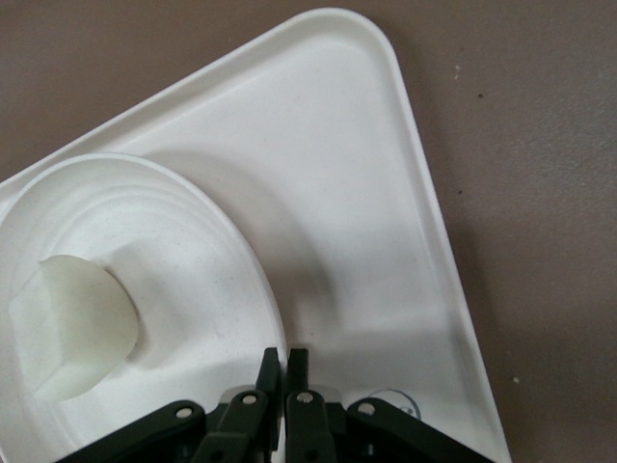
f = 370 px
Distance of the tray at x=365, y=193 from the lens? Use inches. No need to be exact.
6
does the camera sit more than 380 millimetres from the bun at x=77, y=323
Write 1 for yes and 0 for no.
0
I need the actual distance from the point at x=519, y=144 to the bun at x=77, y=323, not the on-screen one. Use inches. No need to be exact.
8
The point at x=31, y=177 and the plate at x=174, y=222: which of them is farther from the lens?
point at x=31, y=177
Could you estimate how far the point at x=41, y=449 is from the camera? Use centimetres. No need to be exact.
21
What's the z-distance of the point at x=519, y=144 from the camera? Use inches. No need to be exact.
5
